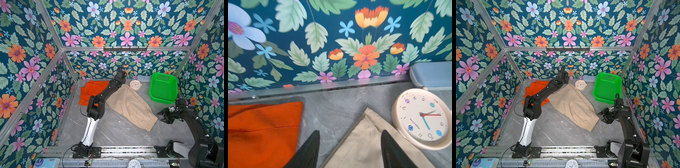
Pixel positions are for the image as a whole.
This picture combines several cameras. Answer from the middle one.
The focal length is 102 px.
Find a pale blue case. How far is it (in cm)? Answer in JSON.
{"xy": [444, 75], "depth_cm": 27.9}
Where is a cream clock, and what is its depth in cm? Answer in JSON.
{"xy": [422, 118], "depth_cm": 23.4}
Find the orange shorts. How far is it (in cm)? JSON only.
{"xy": [253, 132], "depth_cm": 23.4}
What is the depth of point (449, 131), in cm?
21.8
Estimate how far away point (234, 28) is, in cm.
18.4
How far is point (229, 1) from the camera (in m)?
0.154
